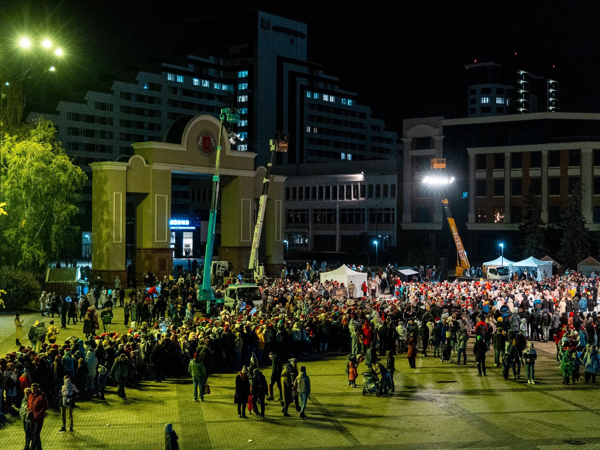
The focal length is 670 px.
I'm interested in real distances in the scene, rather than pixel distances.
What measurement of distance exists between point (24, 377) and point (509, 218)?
66.4 m

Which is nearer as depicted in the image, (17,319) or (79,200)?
(17,319)

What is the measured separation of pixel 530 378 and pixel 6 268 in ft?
92.0

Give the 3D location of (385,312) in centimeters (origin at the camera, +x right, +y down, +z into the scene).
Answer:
(354, 365, 2778)

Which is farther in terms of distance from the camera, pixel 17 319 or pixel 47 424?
pixel 17 319

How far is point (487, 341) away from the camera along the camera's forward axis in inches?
985

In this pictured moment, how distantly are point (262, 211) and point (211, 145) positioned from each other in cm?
1025

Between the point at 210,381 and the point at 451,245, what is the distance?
61.0 m

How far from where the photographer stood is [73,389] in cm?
1540

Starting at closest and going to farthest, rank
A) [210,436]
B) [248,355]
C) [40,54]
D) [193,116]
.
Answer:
[210,436]
[248,355]
[40,54]
[193,116]

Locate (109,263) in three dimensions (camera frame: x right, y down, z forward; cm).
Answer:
(-1295, 259, 4566)

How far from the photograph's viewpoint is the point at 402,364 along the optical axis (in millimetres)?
23372

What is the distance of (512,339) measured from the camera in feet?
69.1

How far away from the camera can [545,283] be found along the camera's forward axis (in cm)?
4155

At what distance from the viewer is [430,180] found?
75.9 m

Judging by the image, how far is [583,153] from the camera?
70.8 meters

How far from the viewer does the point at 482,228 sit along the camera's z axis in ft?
250

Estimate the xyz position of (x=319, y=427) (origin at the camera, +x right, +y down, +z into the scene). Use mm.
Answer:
(461, 4736, 15693)

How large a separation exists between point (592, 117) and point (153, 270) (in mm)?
52967

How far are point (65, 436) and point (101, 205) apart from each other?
3296 centimetres

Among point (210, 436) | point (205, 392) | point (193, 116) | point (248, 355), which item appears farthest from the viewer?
point (193, 116)

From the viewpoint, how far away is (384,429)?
1545 cm

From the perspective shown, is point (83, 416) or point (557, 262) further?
point (557, 262)
